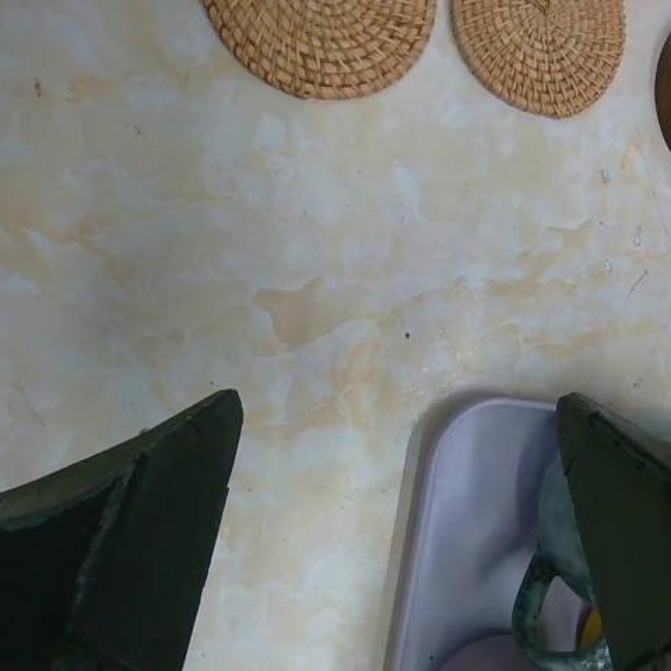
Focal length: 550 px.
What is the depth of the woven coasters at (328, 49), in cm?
24.5
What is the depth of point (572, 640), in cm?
29.3
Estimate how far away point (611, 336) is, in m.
0.295
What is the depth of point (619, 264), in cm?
29.5
